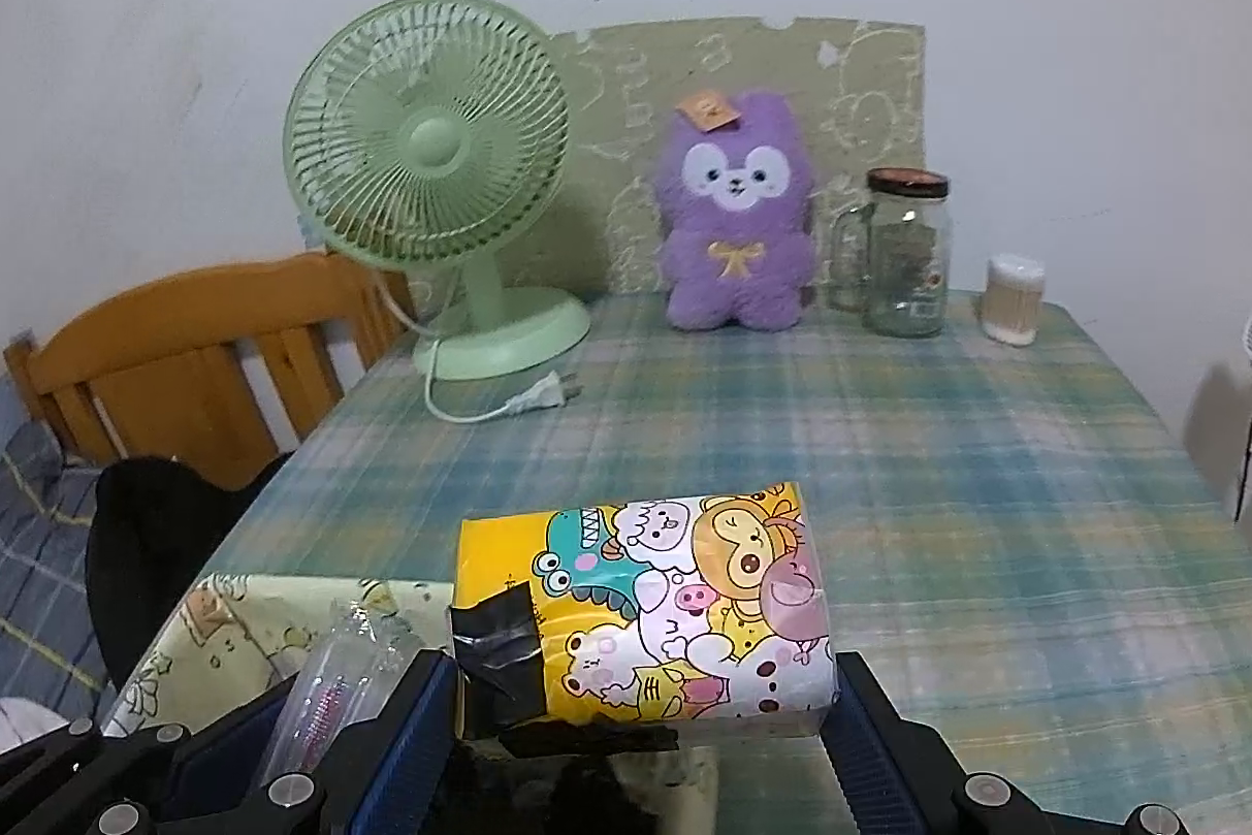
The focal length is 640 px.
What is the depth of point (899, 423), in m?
0.410
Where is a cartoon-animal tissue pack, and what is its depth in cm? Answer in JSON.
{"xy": [681, 610], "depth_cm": 11.8}
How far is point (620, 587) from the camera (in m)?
0.122
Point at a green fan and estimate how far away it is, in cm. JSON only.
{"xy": [428, 121], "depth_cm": 35.7}
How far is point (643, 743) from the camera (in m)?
0.116
